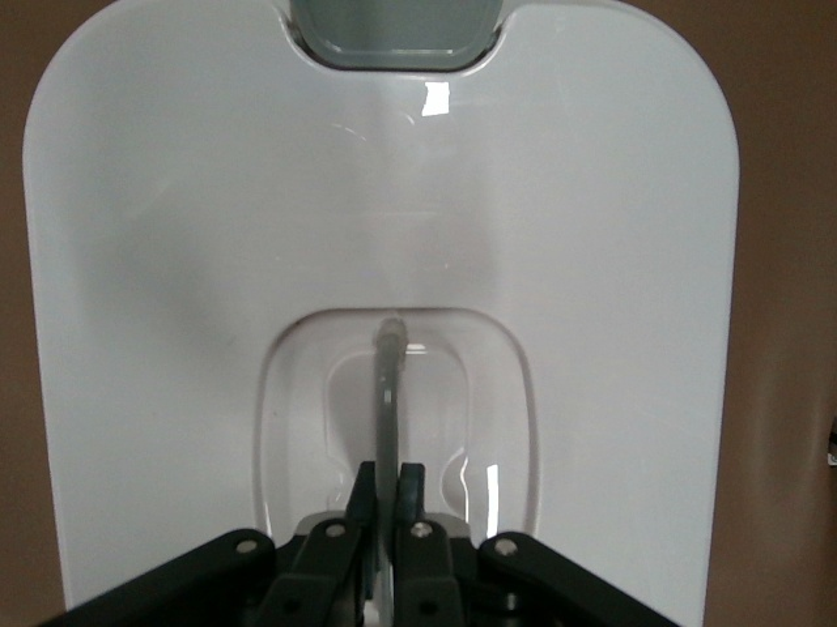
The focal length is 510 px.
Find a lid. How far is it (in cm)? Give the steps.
Position in the image: (196, 261)
Edge pixels: (34, 293), (730, 316)
Size in pixels = √((730 - 34)² + (316 - 293)²) = 696 px
Physical size ≈ 22.6 cm
Depth = focal length × physical size / size in pixels = 510 × 22.6 / 696 = 16.6 cm
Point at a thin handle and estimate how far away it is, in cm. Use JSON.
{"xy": [386, 392], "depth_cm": 15.9}
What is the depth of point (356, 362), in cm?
16.6
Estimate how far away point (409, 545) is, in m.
0.11
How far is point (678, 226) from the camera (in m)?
0.16
